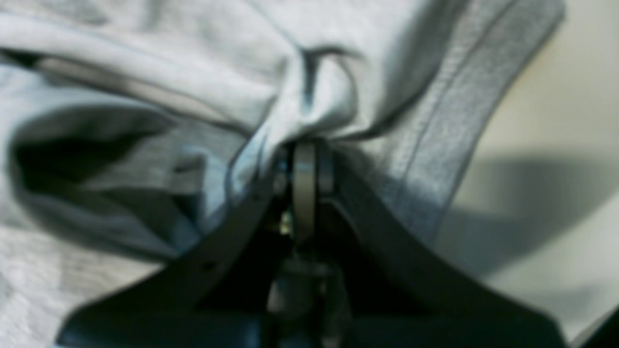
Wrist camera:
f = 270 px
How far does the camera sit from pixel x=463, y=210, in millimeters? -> 137
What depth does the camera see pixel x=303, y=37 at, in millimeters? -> 112
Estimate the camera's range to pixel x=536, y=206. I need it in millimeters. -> 139
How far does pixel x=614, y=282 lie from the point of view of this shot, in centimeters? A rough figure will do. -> 15
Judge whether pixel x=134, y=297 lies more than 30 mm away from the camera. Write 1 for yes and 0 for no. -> 1
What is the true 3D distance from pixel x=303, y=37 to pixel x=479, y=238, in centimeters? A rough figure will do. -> 13
